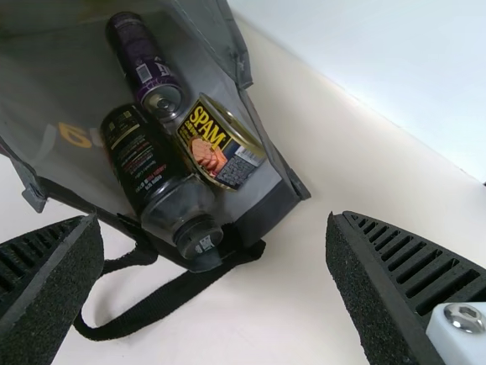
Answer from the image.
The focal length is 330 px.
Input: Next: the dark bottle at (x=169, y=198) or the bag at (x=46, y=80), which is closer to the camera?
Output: The dark bottle.
